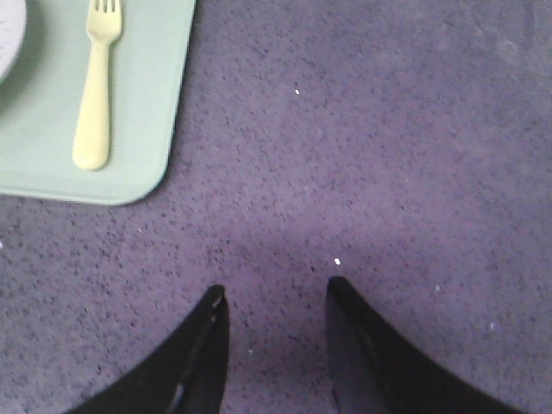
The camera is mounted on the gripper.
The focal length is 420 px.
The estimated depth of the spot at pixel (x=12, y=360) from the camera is 246 millimeters.
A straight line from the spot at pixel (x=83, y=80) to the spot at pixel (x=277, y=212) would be 173 millimeters long.
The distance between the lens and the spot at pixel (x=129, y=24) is 341 millimeters.
